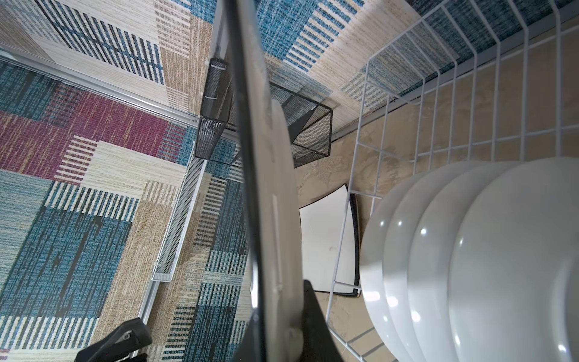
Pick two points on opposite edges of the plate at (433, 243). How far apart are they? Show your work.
Actual size: about 14.0 cm
Opposite edges: (420, 346), (477, 167)
Size in the image = sqrt((477 - 420)^2 + (346 - 167)^2) = 188 px
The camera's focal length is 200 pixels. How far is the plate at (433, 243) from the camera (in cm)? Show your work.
Depth = focal length * actual size / size in the image = 200 * 14.0 / 188 = 14.9 cm
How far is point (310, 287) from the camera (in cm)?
8.9
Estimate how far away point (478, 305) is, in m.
0.13
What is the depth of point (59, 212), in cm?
57.6
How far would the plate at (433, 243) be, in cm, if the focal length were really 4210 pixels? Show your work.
Depth = focal length * actual size / size in the image = 4210 * 14.0 / 188 = 313.5 cm
